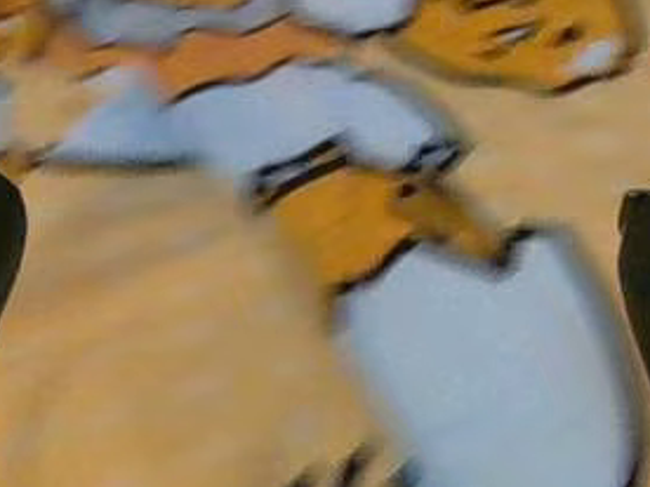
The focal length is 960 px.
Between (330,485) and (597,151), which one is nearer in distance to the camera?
(330,485)

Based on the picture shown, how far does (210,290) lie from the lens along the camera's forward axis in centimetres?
32.2

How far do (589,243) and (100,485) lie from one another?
0.198 m

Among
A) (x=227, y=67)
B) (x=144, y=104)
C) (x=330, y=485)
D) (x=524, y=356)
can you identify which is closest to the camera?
(x=330, y=485)

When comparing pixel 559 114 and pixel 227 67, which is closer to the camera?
pixel 559 114

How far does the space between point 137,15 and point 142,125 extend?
17.0cm

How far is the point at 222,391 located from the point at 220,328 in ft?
0.096

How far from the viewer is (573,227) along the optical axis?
0.365 metres

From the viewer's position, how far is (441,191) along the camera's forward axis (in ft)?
1.254

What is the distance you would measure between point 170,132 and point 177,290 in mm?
87

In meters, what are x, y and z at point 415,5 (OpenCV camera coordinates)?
(0.045, -0.120, 0.484)

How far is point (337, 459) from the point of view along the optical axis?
26.6cm

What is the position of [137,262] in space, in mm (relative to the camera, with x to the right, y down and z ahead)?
(-63, 7, 322)

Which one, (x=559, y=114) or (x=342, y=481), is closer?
(x=342, y=481)

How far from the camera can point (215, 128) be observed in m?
0.423

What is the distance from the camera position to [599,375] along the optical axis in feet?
1.059

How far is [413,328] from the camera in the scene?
338 mm

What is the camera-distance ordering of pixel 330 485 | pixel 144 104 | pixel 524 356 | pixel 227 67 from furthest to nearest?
pixel 227 67
pixel 144 104
pixel 524 356
pixel 330 485

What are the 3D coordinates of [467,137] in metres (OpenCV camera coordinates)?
(0.058, -0.044, 0.404)

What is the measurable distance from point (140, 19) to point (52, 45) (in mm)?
50

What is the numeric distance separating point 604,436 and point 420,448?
56mm

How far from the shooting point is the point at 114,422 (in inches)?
10.48

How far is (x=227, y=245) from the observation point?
1.125ft
